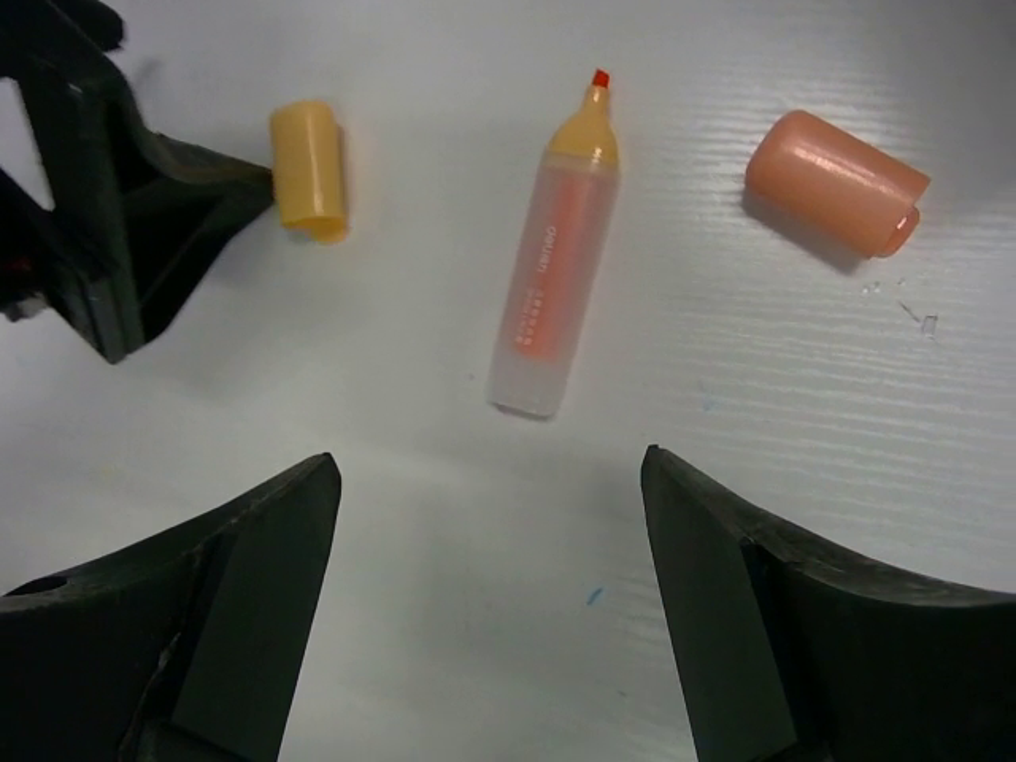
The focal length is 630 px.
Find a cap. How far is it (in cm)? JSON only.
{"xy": [813, 170], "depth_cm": 15.9}
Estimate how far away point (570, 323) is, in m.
0.19
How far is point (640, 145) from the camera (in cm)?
18.9
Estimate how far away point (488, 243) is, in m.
0.21
